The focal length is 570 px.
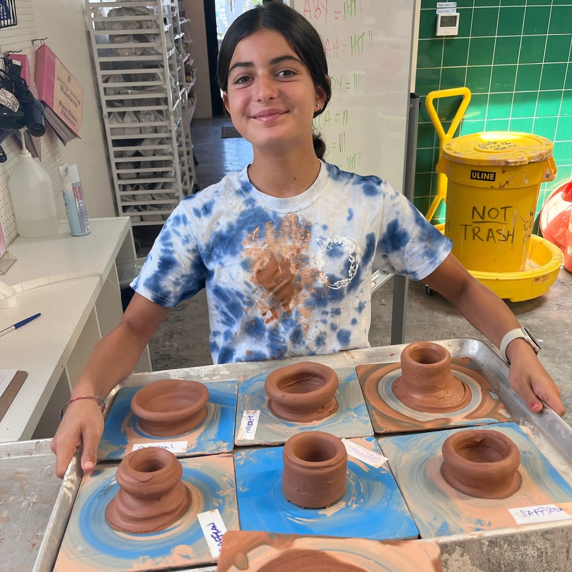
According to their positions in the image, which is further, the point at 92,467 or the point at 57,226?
the point at 57,226

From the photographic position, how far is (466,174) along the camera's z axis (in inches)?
121

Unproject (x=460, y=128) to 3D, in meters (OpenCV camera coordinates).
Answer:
(1.15, -1.05, 3.82)

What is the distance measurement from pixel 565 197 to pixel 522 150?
0.75 meters

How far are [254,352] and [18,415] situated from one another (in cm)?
51

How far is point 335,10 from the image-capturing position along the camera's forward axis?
207 cm

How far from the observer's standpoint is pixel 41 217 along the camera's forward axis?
2.09 meters

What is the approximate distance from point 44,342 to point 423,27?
303 centimetres

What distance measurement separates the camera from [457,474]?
86 centimetres

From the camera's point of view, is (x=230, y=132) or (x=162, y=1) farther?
(x=230, y=132)

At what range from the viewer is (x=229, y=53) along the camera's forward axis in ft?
4.17

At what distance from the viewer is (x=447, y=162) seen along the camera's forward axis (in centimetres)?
323

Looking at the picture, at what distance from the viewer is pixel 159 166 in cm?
398

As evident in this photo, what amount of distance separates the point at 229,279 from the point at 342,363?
326mm

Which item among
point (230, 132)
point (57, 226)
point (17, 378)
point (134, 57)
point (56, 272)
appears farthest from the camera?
point (230, 132)

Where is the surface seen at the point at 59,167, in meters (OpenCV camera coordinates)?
(-0.84, -0.44, 2.13)

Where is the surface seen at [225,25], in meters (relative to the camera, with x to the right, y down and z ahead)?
(-0.93, -4.01, 8.84)

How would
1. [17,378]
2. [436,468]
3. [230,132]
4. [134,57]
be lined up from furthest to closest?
[230,132]
[134,57]
[17,378]
[436,468]

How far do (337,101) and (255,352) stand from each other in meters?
1.27

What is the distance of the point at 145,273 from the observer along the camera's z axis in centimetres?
131

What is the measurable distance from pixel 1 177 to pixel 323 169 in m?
1.25

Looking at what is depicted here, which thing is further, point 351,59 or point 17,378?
point 351,59

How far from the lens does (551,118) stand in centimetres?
386
